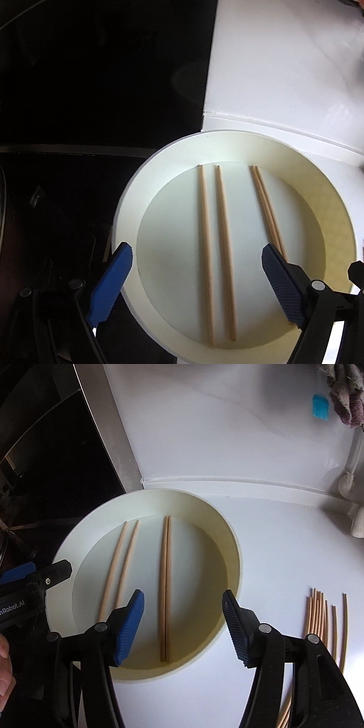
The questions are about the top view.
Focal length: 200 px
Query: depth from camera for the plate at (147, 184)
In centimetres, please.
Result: About 23.4 cm.
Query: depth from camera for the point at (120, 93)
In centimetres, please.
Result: About 24.4 cm.
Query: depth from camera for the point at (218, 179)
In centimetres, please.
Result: About 27.6 cm.
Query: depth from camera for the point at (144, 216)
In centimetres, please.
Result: About 24.1 cm.
